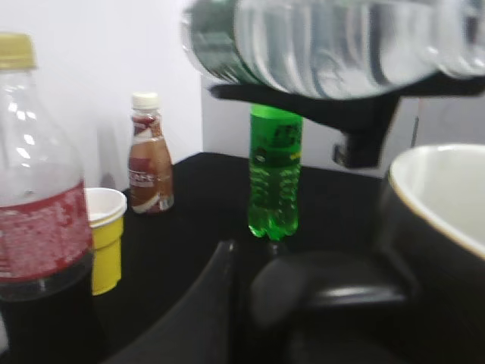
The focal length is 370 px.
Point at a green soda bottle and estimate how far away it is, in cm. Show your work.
Position in the image: (275, 155)
Edges: (249, 172), (298, 173)
Apparent size = √((298 - 249)² + (173 - 172)²) = 49 px
True size ≈ 5.8 cm
Distance from the camera = focal length × true size / apparent size = 370 × 5.8 / 49 = 43.8 cm
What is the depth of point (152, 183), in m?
0.49
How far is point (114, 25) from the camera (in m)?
0.52
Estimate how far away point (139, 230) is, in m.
0.47
